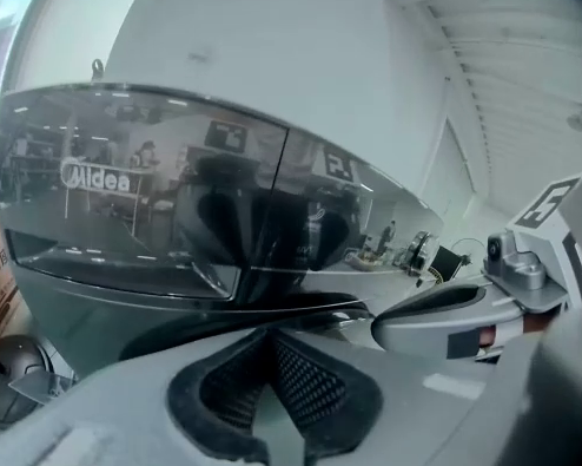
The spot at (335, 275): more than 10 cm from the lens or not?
Yes.

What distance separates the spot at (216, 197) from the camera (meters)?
Estimated at 0.11 m.

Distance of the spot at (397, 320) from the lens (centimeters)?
Depth: 11 cm.

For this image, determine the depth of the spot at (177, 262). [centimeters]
11 cm or so.

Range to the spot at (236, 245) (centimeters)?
12 cm or so.

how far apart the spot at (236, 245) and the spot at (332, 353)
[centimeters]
I get 9 cm.

